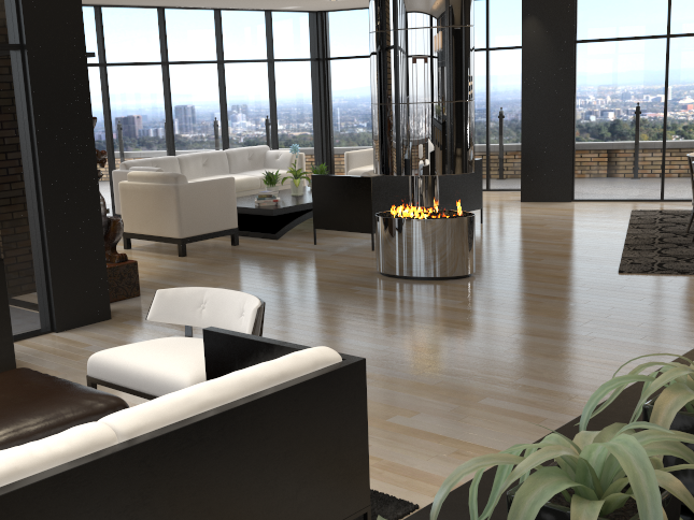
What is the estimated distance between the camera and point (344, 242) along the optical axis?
33.6ft

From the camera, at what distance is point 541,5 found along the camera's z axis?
12317 mm

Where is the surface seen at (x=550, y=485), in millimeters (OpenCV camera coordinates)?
(228, 253, 1071)

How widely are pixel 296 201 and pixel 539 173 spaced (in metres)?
3.55

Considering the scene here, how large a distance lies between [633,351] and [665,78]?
7139mm

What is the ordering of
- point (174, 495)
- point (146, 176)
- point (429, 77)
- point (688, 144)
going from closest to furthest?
point (174, 495) < point (429, 77) < point (146, 176) < point (688, 144)

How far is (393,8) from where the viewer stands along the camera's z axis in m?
7.82

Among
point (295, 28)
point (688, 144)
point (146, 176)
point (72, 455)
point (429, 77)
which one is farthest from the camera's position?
point (295, 28)

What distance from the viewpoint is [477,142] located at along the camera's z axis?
14191 millimetres

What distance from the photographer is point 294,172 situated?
1155 centimetres

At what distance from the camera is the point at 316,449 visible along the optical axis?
316cm

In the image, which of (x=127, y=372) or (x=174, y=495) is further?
(x=127, y=372)

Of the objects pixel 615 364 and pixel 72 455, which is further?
pixel 615 364

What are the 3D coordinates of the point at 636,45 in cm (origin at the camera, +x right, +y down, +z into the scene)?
(358, -266, 1217)

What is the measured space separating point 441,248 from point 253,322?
3.82 metres

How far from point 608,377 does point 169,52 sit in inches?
343

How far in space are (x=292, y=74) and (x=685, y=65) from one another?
5.46 metres

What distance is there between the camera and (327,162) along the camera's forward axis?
14.9 meters

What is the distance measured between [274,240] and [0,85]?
455 centimetres

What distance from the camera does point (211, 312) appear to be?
4883 millimetres

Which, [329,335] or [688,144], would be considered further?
[688,144]

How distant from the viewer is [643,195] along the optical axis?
40.9 ft

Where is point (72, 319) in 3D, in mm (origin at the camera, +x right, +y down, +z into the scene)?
(-2024, 440, 6891)
